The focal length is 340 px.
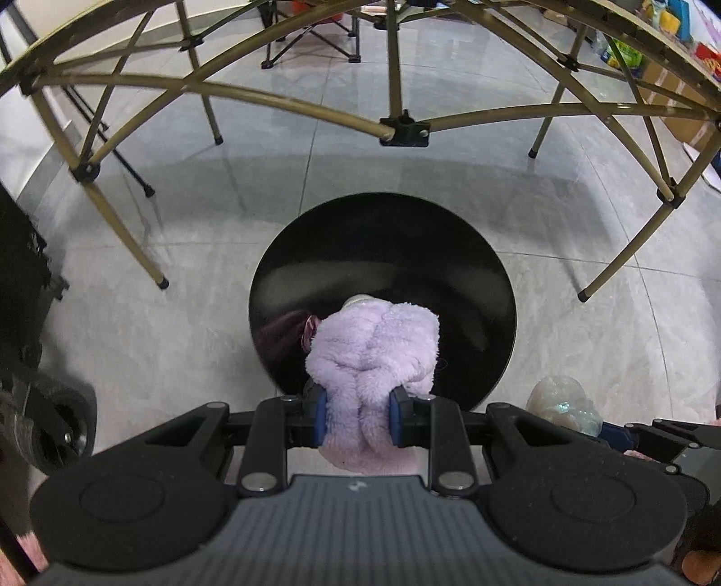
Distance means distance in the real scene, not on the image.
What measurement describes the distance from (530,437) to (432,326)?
0.285 feet

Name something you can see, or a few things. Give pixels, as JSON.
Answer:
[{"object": "purple fluffy ring", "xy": [374, 355]}]

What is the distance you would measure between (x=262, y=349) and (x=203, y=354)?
0.337 metres

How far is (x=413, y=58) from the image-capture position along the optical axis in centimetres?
100.0

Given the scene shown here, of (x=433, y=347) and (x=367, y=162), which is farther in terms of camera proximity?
(x=367, y=162)

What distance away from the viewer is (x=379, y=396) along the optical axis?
4.96 inches

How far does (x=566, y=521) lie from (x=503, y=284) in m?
0.253

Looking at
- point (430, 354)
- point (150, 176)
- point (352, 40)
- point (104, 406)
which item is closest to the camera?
point (430, 354)

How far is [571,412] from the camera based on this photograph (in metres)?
0.201

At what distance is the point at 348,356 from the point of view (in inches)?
5.67

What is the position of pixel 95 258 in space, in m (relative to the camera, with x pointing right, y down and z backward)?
(-0.609, -0.099, -0.600)

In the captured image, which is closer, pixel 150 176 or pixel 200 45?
pixel 150 176

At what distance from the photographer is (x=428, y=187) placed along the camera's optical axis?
68.5 centimetres

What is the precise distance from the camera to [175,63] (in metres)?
1.058

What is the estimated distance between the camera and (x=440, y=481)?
0.193ft

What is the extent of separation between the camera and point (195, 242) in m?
0.615

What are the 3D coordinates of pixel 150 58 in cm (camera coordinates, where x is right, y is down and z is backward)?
(-107.6, -125.6, -114.2)

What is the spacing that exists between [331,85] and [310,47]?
1.260ft
